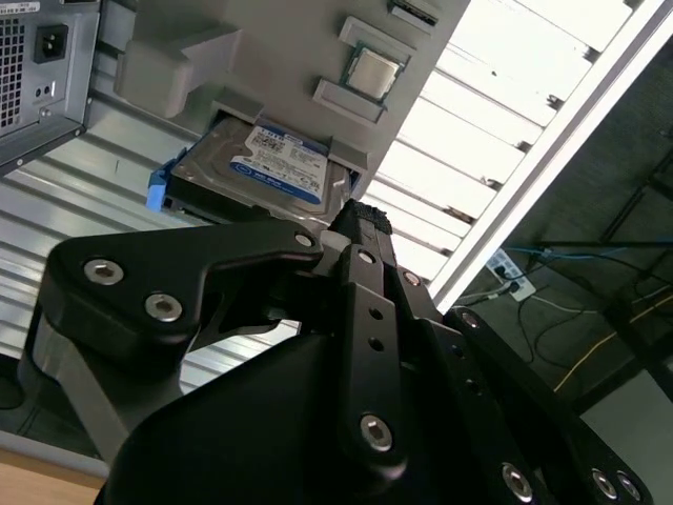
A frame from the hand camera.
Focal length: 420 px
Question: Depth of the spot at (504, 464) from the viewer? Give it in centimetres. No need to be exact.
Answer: It's roughly 7 centimetres from the lens.

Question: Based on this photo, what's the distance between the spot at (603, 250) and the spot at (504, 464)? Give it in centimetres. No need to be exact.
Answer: I'd say 145 centimetres.

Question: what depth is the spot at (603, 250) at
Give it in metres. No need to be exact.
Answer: 1.27 metres from the camera.

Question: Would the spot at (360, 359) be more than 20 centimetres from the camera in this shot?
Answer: no

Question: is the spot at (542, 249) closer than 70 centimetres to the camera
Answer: no

